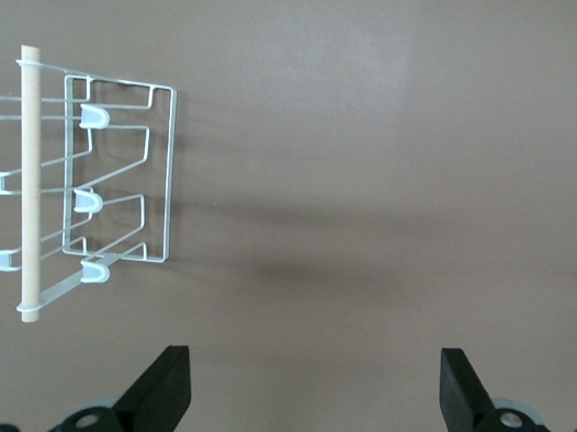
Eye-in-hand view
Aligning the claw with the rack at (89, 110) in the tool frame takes 22 centimetres to the left and 12 centimetres up.
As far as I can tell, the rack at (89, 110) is 38 centimetres from the camera.
